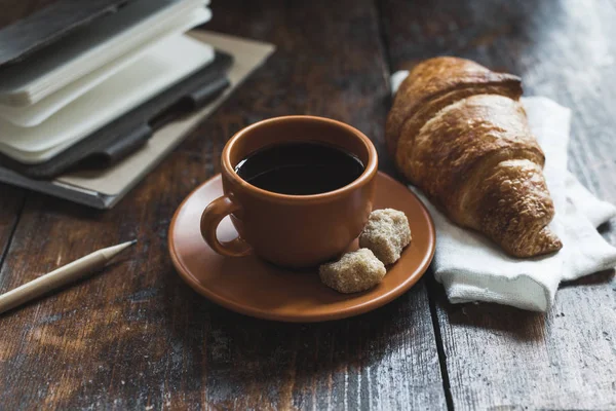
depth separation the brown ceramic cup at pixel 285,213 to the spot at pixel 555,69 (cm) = 28
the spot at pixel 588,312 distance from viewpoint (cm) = 56
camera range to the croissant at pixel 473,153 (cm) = 60
